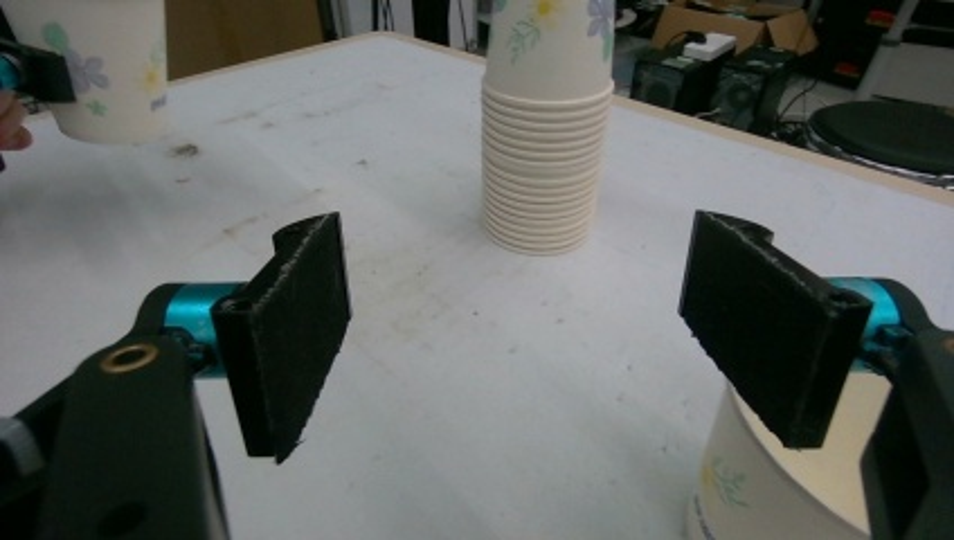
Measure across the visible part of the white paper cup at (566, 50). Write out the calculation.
Actual span ≈ 6.0 cm
Edge pixels: (489, 50), (610, 50)
Span in pixels = 610 - 489 = 121 px
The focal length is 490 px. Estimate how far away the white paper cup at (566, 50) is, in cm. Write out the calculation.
Depth = focal length · actual span / span in pixels = 490 · 6.0 / 121 = 24.3 cm
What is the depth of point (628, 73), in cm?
248.5
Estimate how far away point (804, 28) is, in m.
2.22
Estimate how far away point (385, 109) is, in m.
0.48
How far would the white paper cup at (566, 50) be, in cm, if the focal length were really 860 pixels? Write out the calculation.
Depth = focal length · actual span / span in pixels = 860 · 6.0 / 121 = 42.6 cm
